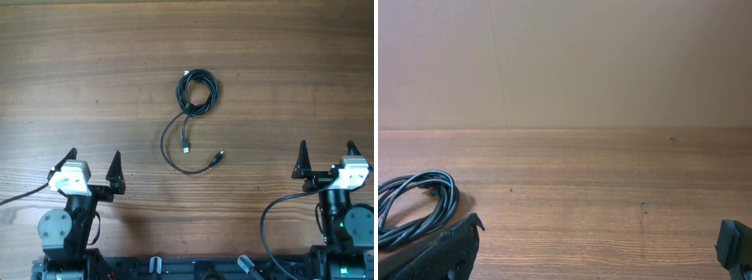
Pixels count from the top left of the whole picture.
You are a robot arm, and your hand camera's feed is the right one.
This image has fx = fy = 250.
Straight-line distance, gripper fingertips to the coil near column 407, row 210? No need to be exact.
About 16 inches
